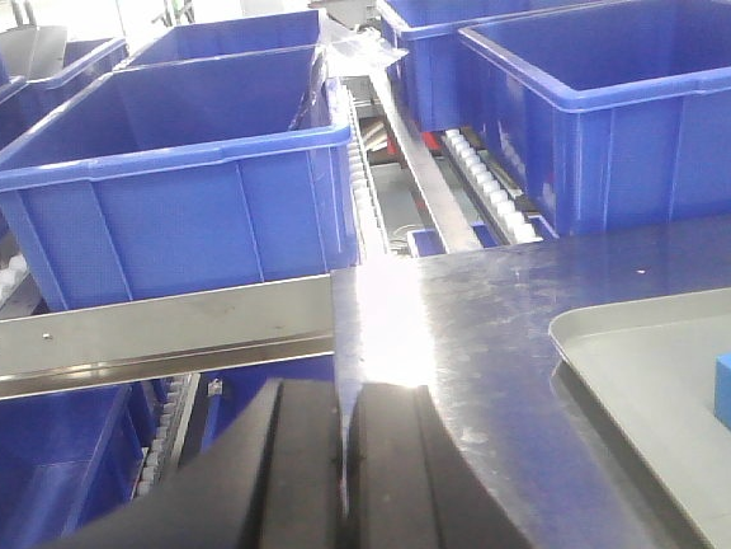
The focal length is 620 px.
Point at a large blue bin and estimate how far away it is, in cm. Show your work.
Pixel: (178, 178)
Opposite edges: (1, 203), (346, 154)
Size in the image = sqrt((346 - 1)^2 + (203 - 154)^2) = 348 px
True size ≈ 32.0 cm
Depth = focal length * true size / size in the image = 620 * 32.0 / 348 = 57.0 cm
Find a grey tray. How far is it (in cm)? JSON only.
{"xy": [644, 355], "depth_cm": 39.6}
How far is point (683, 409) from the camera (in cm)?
34.3
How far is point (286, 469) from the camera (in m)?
0.093
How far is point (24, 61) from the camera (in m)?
1.222
